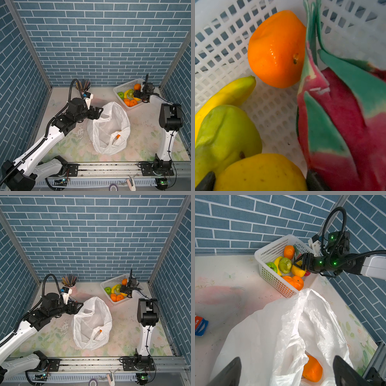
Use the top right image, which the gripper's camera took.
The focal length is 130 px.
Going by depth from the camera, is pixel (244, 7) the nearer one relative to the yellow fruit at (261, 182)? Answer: No.
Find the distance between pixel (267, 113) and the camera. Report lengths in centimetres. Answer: 18.0 centimeters.
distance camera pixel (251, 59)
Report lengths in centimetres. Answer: 13.3 centimeters.
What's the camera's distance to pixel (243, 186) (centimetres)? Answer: 7.0 centimeters.
